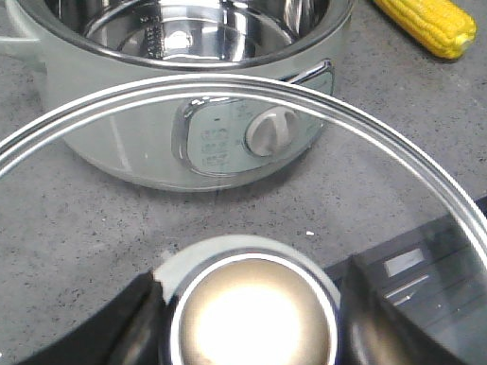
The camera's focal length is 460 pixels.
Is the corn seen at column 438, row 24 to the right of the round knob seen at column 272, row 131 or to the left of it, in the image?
right
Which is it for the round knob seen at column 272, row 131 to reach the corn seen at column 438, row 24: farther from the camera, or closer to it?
farther
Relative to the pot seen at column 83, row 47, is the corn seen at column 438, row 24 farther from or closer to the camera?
farther
